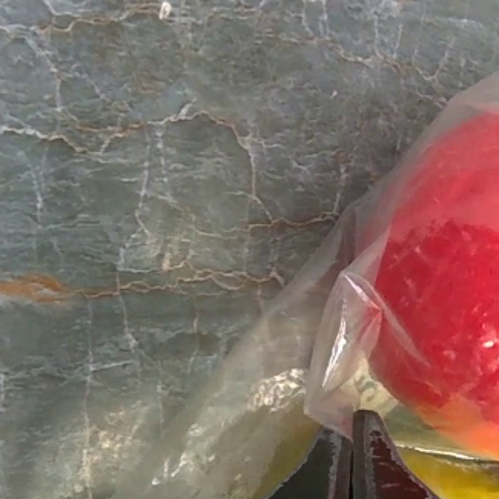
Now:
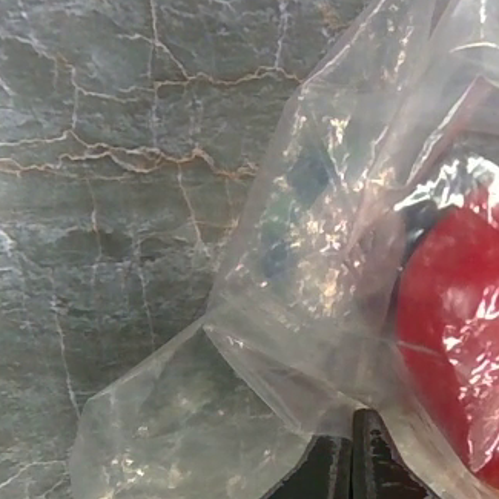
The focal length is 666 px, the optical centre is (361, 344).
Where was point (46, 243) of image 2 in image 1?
[160, 342]
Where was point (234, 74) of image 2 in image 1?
[304, 218]
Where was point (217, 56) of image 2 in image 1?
[293, 205]
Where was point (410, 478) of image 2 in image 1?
on the gripper
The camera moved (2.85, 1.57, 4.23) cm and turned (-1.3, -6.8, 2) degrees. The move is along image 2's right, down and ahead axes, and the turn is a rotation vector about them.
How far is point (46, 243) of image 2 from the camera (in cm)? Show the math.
Match in image 1: (160, 342)
Lens distortion: small
Without the rotation = (160, 342) rotated by (1.3, 6.8, -2) degrees = (243, 333)
Disparity in x = 243 - 46 = 197 px
Pixels from centre = 243 - 361 = -118 px
Depth = (focal length * move right - pixels from centre * move ahead) / disparity = (666 * 2.85 - (-118) * 4.23) / 197 = (1898.1 - (-499.14)) / 197 = 2397.24 / 197 = 12.2 cm
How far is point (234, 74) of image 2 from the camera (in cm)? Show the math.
Match in image 1: (304, 218)
Lens distortion: small
Without the rotation = (304, 218) rotated by (1.3, 6.8, -2) degrees = (378, 203)
Disparity in x = 378 - 234 = 144 px
Pixels from centre = 378 - 361 = 17 px
Depth = (focal length * move right - pixels from centre * move ahead) / disparity = (666 * 2.85 - 17 * 4.23) / 144 = (1898.1 - 71.91) / 144 = 1826.19 / 144 = 12.7 cm
